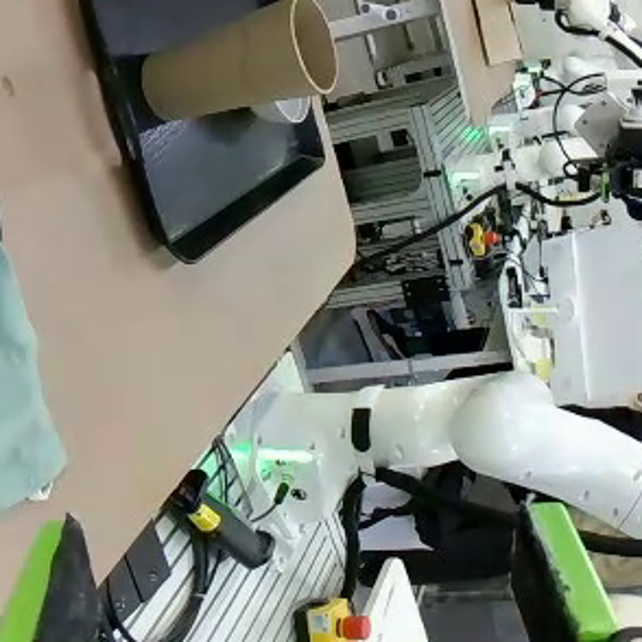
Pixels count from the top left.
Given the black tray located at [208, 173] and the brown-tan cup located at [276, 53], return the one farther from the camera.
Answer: The black tray.
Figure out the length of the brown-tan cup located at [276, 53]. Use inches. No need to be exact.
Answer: 7 inches.
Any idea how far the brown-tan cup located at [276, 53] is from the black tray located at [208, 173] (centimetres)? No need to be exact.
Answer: 20 centimetres.
